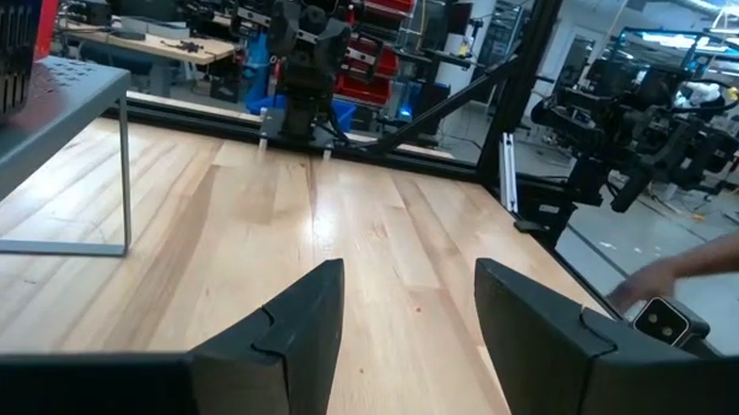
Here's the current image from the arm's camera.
The spot at pixel (108, 27) nearer to the lens than the spot at pixel (616, 119)? Reply YES or NO.
NO
How far do you reckon the spot at pixel (218, 232) is from the spot at pixel (108, 27)?
Around 1.806 m
Let me know the depth of the spot at pixel (312, 285).
Around 0.087 m
Checking: how far is the spot at pixel (514, 338) from the spot at pixel (550, 7)?
Around 0.698 m
Please report the distance between the lens and the spot at pixel (514, 338).
Around 0.082 m
